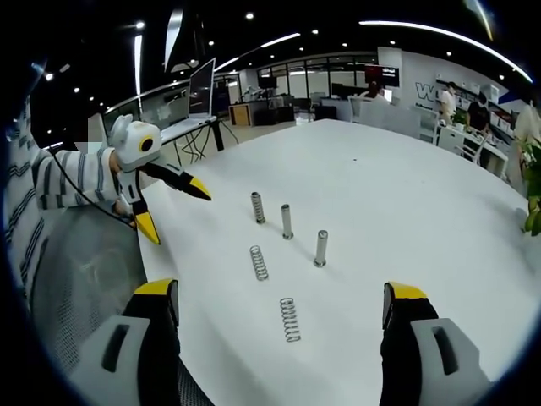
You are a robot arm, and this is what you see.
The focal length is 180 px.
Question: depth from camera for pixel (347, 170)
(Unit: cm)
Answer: 45.0 cm

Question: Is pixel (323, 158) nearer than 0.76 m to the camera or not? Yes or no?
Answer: yes

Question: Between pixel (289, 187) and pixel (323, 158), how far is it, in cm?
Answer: 19.7 cm

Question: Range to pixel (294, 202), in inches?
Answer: 13.9 in

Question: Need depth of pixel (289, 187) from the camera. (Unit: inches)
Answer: 15.9 in

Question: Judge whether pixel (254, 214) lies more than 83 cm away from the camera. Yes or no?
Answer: no

